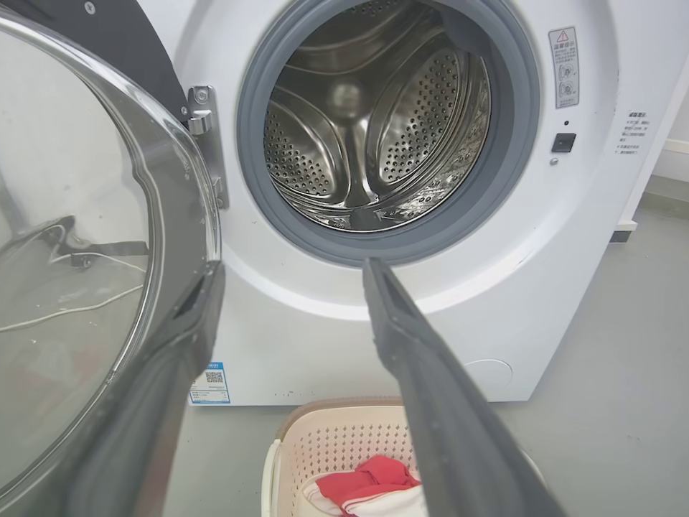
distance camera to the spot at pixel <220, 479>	53.6 centimeters.
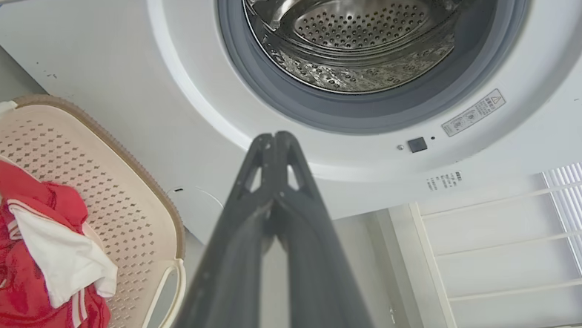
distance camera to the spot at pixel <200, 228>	71.1 centimeters.
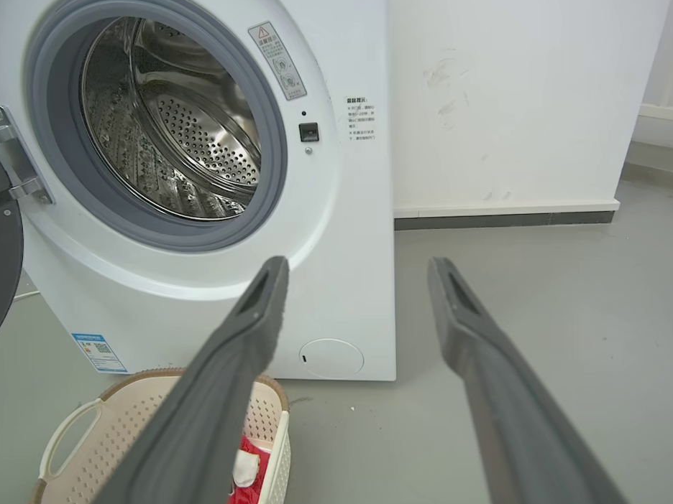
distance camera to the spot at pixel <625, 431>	54.4 centimeters.
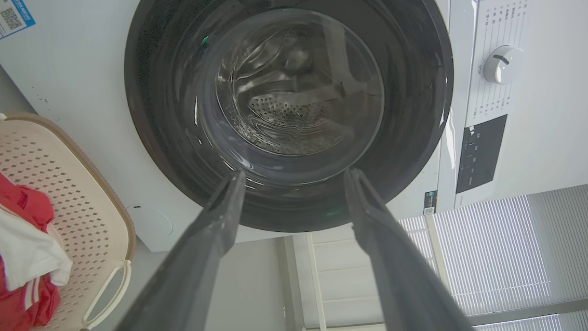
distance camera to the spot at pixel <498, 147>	47.0 centimeters.
